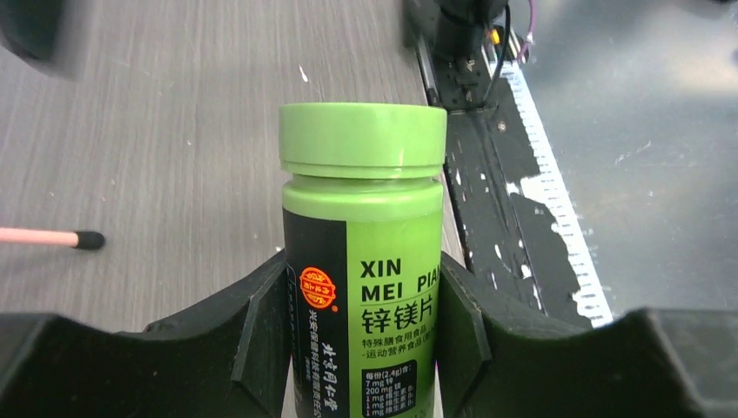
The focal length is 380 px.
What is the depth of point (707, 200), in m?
0.42
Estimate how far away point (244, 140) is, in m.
0.44
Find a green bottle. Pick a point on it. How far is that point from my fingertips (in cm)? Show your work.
Where the fingertips would meet: pixel (360, 256), depth ≈ 14.9 cm
Green bottle: pixel (362, 150), depth ≈ 9.2 cm
Ahead = object depth - fingertip depth = 9.2 - 14.9 = -5.7 cm
Right of the fingertips ≈ 0.2 cm
Down from the fingertips ≈ -3.3 cm
Straight-line distance = √(ahead² + right² + down²) = √((-5.7)² + 0.2² + (-3.3)²) = 6.6 cm
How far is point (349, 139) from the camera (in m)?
0.09
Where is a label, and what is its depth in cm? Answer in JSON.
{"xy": [362, 265], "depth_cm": 9.7}
